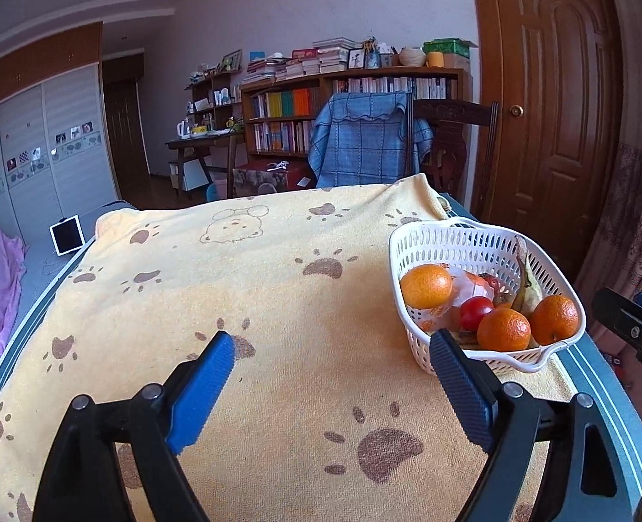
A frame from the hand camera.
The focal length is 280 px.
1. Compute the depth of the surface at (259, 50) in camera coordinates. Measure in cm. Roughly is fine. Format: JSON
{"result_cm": 180}
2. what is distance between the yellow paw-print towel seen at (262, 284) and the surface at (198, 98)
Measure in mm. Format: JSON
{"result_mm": 3004}
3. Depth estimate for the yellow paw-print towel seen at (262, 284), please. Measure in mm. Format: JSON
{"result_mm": 306}
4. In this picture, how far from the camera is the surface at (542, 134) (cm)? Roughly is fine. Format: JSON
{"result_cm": 96}
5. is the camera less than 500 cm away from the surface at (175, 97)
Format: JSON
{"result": true}
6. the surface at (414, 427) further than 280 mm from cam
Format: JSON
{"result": false}
